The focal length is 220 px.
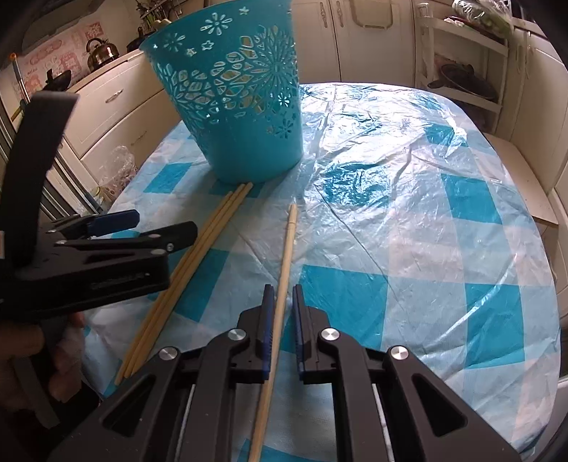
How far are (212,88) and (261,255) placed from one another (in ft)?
0.399

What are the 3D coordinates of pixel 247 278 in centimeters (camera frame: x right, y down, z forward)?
(-2.4, 3.1, 14.3)

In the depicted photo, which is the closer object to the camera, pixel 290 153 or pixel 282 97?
pixel 282 97

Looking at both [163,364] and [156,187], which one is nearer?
[163,364]

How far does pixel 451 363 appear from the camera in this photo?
7.8 cm

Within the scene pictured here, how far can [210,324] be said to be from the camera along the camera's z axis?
0.413 feet

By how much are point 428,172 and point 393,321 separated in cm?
14.6

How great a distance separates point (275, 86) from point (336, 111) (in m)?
0.160

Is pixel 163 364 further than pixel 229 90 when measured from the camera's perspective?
No

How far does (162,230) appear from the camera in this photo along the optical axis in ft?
0.415

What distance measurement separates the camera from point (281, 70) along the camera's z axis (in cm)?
13.1

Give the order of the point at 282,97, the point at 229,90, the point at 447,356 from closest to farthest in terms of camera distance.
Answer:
the point at 447,356, the point at 229,90, the point at 282,97

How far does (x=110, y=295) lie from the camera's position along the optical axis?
0.254 ft

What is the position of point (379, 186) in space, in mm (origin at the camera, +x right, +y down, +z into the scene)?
(80, -38, 172)

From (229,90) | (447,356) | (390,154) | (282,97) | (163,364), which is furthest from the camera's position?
(390,154)

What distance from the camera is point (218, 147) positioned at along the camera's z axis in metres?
0.171

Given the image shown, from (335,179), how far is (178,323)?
0.550 feet

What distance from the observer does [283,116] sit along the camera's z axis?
162 mm

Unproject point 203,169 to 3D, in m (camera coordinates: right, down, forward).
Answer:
(-0.093, -0.071, 0.238)

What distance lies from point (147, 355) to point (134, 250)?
81 mm

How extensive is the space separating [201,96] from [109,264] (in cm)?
12.2

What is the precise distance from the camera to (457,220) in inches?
5.28

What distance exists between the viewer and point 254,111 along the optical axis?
0.145 metres
